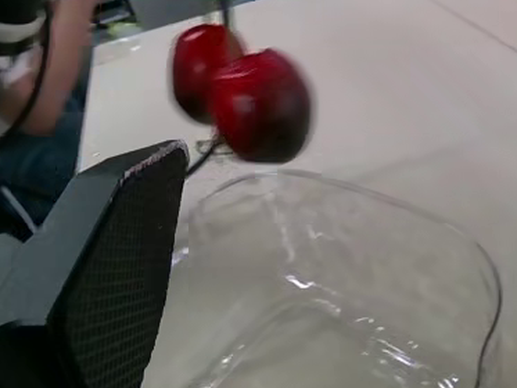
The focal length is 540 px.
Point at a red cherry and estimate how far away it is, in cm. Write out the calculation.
Location: (261, 106)
Opposite edges: (261, 53), (261, 162)
Size in the image = 162 - 53 = 109 px
True size ≈ 2.9 cm
Depth = focal length × true size / size in the image = 540 × 2.9 / 109 = 14.4 cm
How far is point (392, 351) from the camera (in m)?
0.258
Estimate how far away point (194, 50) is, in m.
0.166
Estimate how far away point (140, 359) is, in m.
0.075
